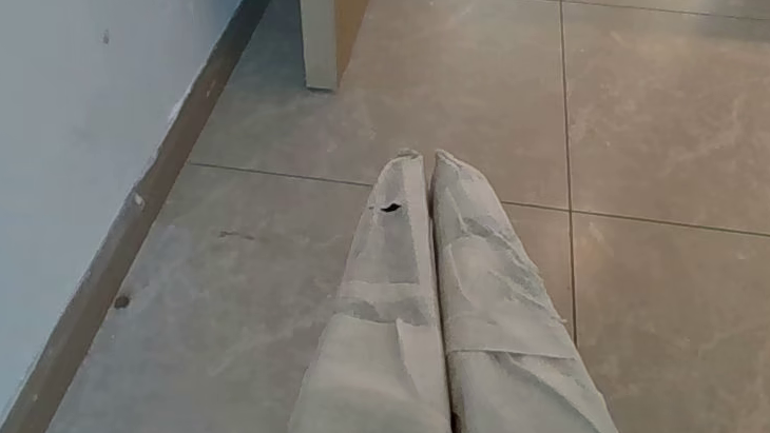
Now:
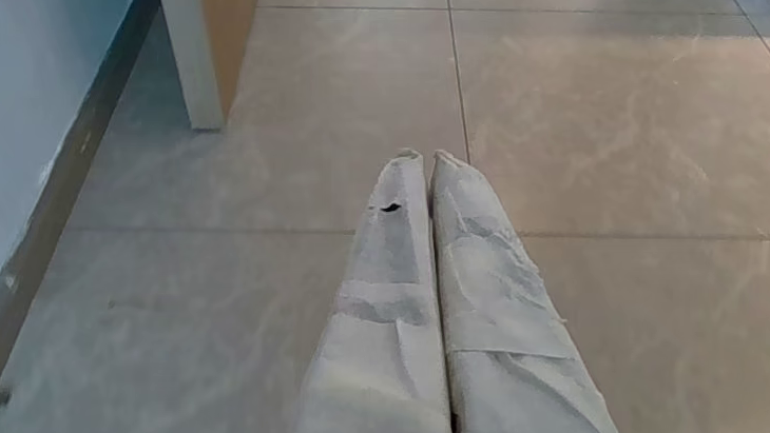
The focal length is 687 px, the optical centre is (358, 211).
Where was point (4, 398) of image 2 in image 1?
[124, 301]
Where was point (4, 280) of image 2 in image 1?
[134, 198]
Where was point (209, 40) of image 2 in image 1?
[334, 3]
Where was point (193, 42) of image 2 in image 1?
[320, 4]
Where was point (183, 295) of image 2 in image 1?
[287, 233]
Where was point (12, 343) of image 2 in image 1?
[134, 256]
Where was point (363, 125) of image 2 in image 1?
[467, 100]
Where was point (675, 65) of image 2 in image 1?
out of view
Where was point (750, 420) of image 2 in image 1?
out of view
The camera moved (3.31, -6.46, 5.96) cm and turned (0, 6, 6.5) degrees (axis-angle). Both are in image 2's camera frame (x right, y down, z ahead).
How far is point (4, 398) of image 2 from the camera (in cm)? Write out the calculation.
In image 1: (124, 301)
Lens distortion: small
Corrected for the turn = (124, 301) rotated by (0, -6, -6.5) degrees = (53, 336)
Parallax in y = 336 − 398 = -62 px
Pixels from centre = 336 − 211 = 125 px
Depth = (focal length × move down − pixels from centre × move ahead) / parallax = (687 × (-6.46) − 125 × 5.96) / (-62) = (-4438.02 − 745) / (-62) = -5183.02 / (-62) = 83.6 cm
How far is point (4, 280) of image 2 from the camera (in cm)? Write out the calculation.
In image 1: (134, 198)
Lens distortion: small
Corrected for the turn = (134, 198) rotated by (0, -6, -6.5) degrees = (51, 228)
Parallax in y = 228 − 280 = -52 px
Pixels from centre = 228 − 211 = 17 px
Depth = (focal length × move down − pixels from centre × move ahead) / parallax = (687 × (-6.46) − 17 × 5.96) / (-52) = (-4438.02 − 101.32) / (-52) = -4539.34 / (-52) = 87.3 cm
